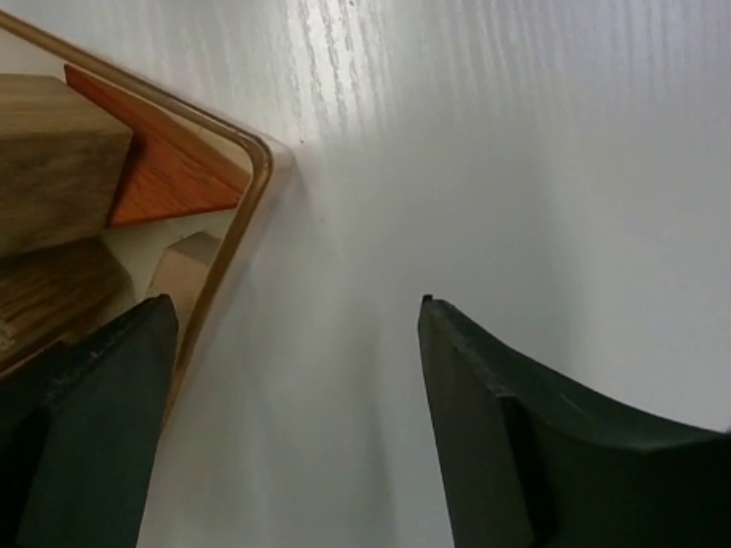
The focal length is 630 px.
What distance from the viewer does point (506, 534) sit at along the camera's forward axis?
8.9 cm

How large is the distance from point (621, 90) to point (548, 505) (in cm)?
13.7

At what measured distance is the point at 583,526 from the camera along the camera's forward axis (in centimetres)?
6.3

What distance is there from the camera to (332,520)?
0.202m

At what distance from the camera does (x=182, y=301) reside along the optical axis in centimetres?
17.4

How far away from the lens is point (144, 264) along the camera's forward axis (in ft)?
0.602

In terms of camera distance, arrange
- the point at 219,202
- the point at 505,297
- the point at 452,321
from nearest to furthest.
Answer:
the point at 452,321, the point at 219,202, the point at 505,297

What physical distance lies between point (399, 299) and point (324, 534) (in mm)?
80

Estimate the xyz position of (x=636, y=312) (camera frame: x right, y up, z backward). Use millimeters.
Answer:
(78, -11, -186)

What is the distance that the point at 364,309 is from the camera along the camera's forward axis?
18.8 centimetres

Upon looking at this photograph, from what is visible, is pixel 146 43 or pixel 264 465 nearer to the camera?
pixel 146 43

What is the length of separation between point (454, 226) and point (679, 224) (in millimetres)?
63

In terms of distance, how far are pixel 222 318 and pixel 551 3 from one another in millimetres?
130

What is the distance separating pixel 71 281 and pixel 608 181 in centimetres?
14.9

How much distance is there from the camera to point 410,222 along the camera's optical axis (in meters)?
0.183

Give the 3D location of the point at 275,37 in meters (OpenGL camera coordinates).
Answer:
(-0.026, 0.067, -0.173)

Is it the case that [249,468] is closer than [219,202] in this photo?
No

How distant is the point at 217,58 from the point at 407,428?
12.4 centimetres

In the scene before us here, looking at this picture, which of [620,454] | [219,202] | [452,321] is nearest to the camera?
[620,454]

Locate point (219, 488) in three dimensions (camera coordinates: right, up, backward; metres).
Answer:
(-0.047, -0.068, -0.201)

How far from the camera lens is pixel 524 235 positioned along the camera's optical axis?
18.3 centimetres

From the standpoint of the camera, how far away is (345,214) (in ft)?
0.599

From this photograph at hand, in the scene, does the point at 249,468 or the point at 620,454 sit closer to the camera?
the point at 620,454
